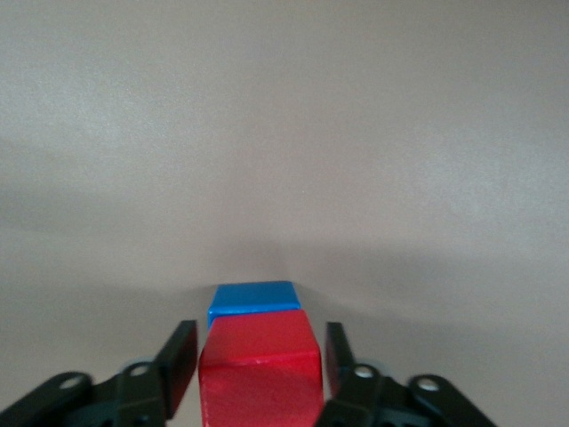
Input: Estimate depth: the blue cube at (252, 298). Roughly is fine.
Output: About 8 inches.
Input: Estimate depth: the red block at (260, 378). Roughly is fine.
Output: About 5 inches.
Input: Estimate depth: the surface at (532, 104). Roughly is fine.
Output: About 9 inches.
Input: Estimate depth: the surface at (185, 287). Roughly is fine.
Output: About 9 inches.
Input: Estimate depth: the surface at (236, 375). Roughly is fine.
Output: About 5 inches.
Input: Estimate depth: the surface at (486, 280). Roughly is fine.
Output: About 9 inches.
